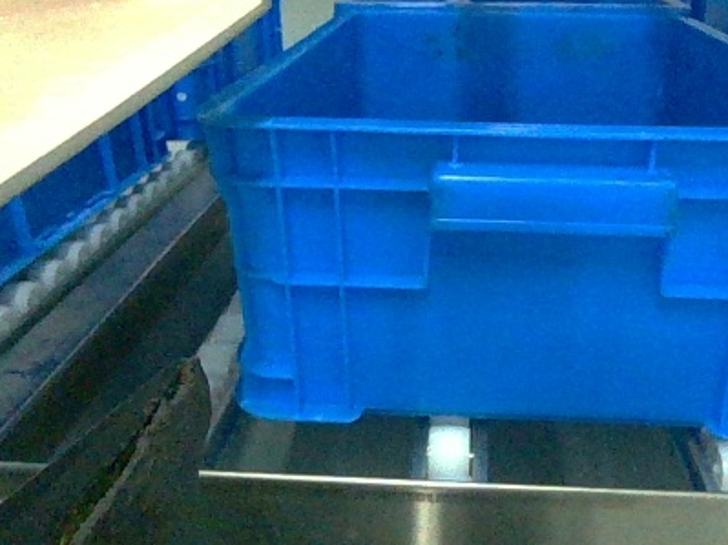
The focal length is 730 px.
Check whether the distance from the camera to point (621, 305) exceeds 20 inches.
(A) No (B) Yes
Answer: A
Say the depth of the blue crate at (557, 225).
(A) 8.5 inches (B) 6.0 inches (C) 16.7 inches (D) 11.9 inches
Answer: D
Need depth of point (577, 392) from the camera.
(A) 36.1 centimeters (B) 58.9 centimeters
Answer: A
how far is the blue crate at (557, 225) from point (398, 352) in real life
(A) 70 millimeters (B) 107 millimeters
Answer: B
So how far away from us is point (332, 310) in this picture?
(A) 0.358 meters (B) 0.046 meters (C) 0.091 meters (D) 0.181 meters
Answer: A
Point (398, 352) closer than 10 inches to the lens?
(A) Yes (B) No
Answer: B
